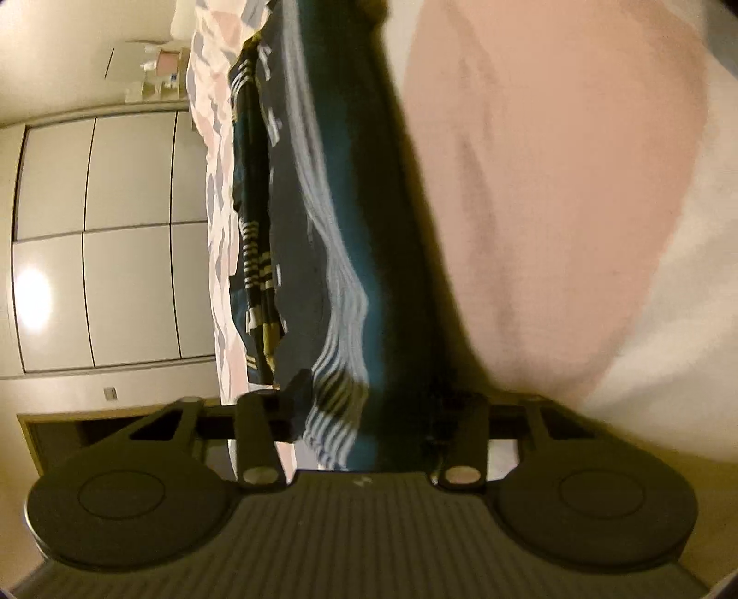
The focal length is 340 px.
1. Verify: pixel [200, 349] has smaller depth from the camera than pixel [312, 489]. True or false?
False.
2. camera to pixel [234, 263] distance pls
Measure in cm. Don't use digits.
Sixty-three centimetres.
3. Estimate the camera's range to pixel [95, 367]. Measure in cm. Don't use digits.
One hundred sixty-nine centimetres.
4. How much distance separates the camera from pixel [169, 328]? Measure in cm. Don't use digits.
One hundred ninety-six centimetres.
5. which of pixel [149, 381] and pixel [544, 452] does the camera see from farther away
Pixel [149, 381].
